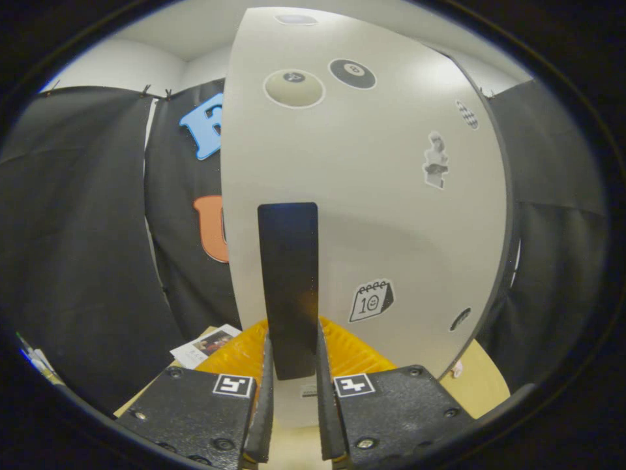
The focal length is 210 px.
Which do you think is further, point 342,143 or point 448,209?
point 448,209

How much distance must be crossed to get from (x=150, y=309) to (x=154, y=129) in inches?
40.49

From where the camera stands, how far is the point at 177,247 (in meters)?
0.770

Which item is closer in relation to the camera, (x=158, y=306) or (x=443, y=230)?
(x=443, y=230)

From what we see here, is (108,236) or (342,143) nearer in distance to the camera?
(342,143)

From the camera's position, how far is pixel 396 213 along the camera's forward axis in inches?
6.72

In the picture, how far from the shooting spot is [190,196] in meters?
0.764

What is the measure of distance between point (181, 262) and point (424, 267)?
2.914 ft

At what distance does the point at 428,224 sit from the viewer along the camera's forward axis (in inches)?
7.08

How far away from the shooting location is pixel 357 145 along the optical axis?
0.154 metres

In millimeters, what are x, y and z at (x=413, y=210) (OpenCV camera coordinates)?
(89, -25, 174)

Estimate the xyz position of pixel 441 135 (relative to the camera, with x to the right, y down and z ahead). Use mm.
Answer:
(132, -115, 165)

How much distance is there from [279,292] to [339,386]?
0.240 feet

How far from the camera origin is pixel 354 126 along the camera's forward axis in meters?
0.150

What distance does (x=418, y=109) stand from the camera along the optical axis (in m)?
0.155

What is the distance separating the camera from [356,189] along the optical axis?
0.161m

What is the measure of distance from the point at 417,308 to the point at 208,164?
889 mm

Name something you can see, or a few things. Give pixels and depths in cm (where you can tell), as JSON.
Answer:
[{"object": "pale ceiling", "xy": [193, 27]}, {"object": "light wooden table", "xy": [484, 378]}, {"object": "plain white wall", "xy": [128, 65]}, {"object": "printed paper", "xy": [203, 346], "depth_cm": 52.1}]
